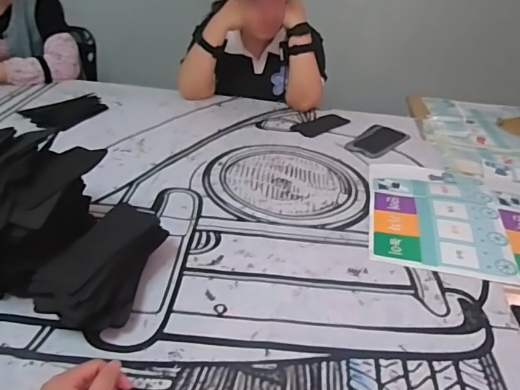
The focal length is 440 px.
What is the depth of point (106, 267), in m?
0.609
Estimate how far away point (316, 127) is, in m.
1.290
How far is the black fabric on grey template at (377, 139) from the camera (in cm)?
120.9
